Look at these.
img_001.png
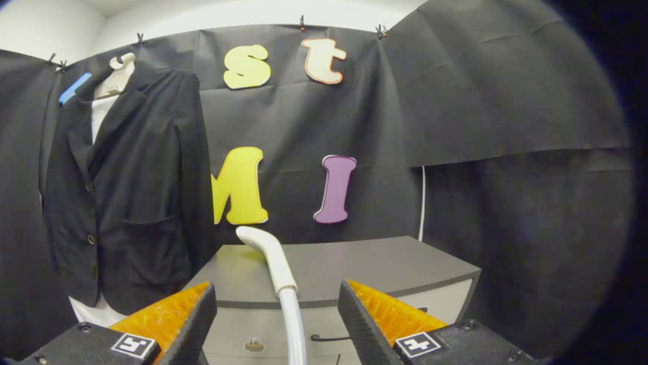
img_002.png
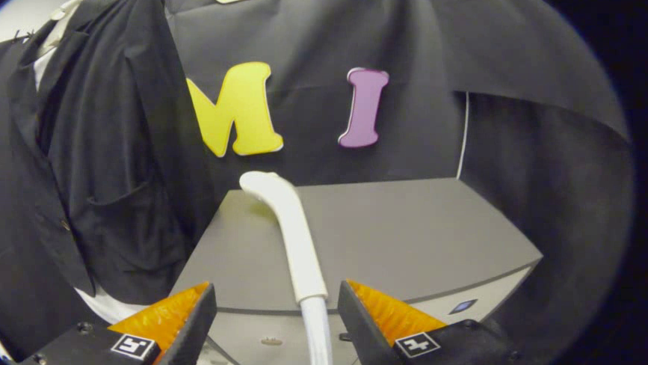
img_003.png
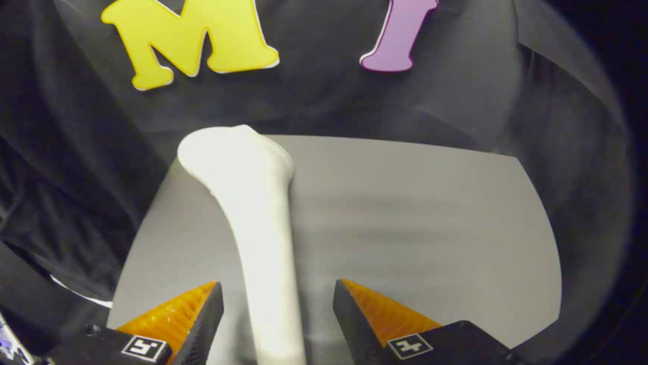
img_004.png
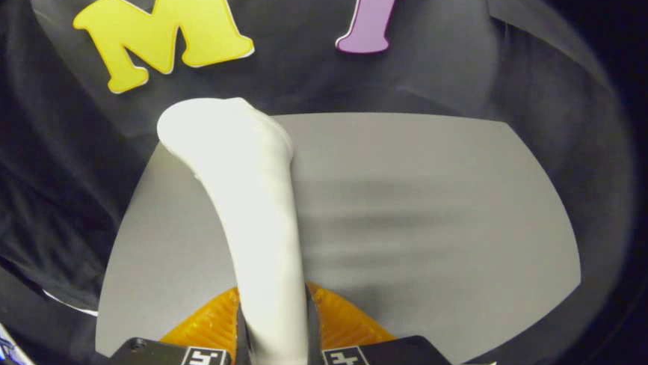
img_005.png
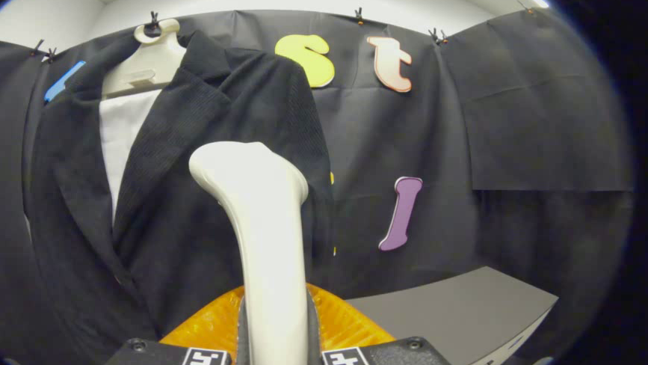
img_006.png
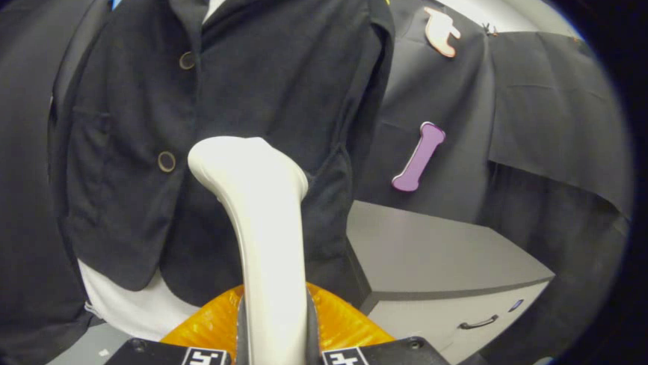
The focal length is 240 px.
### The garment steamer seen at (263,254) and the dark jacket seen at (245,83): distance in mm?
203

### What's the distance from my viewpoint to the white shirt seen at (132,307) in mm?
226

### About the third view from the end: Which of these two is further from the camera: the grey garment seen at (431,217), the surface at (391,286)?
grey garment seen at (431,217)

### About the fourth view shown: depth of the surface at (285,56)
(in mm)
484

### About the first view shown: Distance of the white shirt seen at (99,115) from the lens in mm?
351

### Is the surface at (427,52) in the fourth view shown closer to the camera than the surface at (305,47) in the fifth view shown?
Yes.

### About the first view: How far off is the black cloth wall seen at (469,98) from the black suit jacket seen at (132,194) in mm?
948

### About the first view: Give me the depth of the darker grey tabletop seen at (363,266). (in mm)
444

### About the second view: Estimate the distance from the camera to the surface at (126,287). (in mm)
273

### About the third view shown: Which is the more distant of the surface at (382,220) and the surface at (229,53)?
surface at (229,53)

